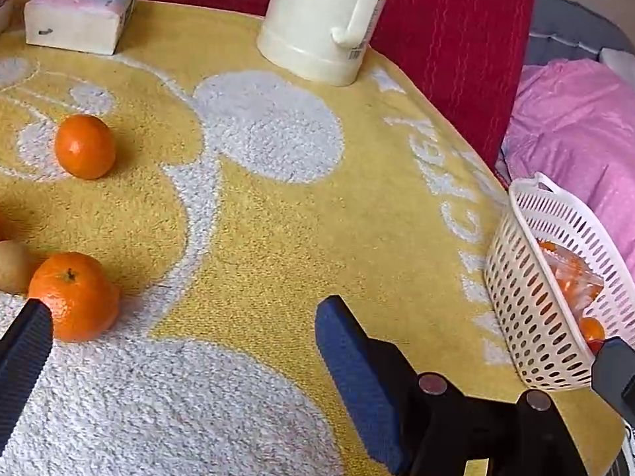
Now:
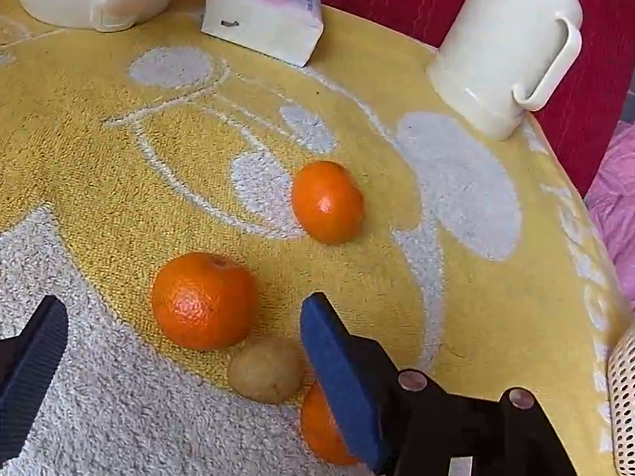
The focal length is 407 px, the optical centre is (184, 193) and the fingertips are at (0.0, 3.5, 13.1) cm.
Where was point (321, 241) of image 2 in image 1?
[84, 179]
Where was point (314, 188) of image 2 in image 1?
[66, 136]
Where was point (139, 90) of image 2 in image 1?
out of view
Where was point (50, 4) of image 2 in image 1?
out of view
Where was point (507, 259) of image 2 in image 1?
[316, 182]
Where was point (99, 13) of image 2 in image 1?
out of view
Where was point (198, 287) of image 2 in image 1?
out of view
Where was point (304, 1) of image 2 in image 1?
out of view
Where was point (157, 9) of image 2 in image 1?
out of view
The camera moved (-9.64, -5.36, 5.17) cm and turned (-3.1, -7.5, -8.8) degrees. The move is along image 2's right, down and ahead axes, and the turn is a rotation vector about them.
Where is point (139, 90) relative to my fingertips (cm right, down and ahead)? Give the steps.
Same point in image 1: out of view, so can't triangulate
Depth by eye ≈ 24.3 cm
Right of the camera ≈ -2.8 cm
Down from the camera ≈ -6.3 cm
From the fingertips = (right, down, depth) − fingertips = (-2.8, -6.3, 24.3) − (0.0, 3.5, 13.1) = (-2.8, -9.8, 11.2) cm
Between the fingers? no
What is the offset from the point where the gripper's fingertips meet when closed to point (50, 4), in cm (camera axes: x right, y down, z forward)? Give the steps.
Same point in image 1: out of view, so can't triangulate
Depth by eye ≈ 28.0 cm
Right of the camera ≈ -10.4 cm
Down from the camera ≈ -14.7 cm
From the fingertips = (right, down, depth) − fingertips = (-10.4, -14.7, 28.0) − (0.0, 3.5, 13.1) = (-10.4, -18.2, 14.9) cm
Between the fingers? no
